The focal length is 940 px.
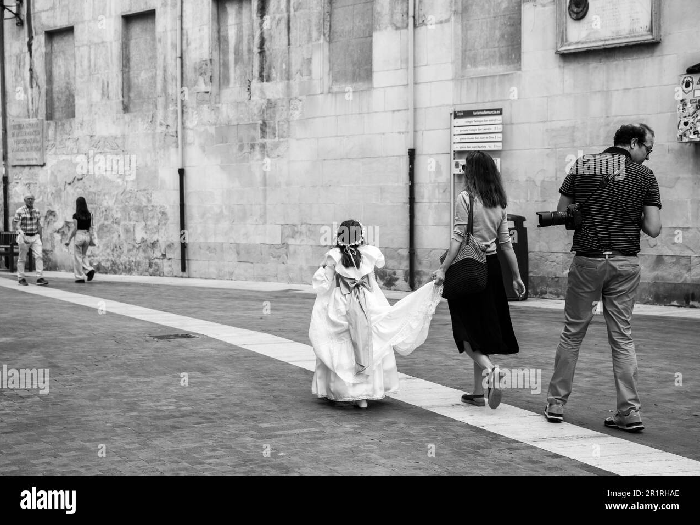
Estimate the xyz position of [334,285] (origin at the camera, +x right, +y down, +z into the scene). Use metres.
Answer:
(-0.12, 0.17, 7.07)

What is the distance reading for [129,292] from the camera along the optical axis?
644 inches

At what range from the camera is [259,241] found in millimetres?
19140

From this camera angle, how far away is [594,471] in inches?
202

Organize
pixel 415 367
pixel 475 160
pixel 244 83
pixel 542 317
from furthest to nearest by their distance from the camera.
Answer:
pixel 244 83, pixel 542 317, pixel 415 367, pixel 475 160

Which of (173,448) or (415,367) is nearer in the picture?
(173,448)

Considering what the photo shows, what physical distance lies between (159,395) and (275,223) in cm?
1172

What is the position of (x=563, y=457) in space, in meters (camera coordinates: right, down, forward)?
(1.24, 1.13, 5.44)

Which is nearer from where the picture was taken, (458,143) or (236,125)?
(458,143)

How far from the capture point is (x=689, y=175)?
44.0 ft

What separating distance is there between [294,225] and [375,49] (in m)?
3.81

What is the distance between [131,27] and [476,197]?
17.0 m

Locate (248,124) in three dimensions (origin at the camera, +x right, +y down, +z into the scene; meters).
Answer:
(-2.07, -2.82, 19.19)

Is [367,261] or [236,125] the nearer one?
[367,261]

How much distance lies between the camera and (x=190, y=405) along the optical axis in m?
6.92

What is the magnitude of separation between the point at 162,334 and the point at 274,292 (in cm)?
589

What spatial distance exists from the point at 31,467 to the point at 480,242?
3.34m

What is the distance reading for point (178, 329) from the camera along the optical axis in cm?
1123

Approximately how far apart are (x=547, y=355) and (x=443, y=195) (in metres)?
7.09

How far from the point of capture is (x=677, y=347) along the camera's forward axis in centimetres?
976

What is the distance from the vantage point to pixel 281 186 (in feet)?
61.3

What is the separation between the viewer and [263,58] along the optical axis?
742 inches

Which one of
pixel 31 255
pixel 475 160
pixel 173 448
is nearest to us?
pixel 173 448
